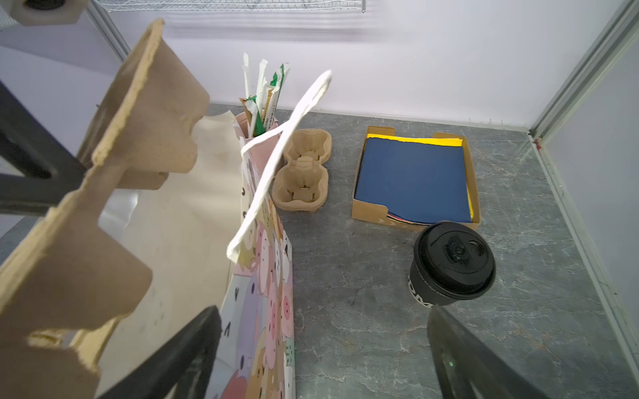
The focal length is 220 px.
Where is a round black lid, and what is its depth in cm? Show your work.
Location: (456, 254)
Opposite edges: (436, 281), (475, 232)
Apparent span = √((475 - 436)² + (281 - 232)²) = 63 px
Real span ≈ 7.8 cm
Depth = focal length · real span / apparent span = 220 · 7.8 / 63 = 27.2 cm
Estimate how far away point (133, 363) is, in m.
0.187
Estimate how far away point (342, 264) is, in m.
0.387
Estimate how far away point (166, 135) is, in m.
0.123
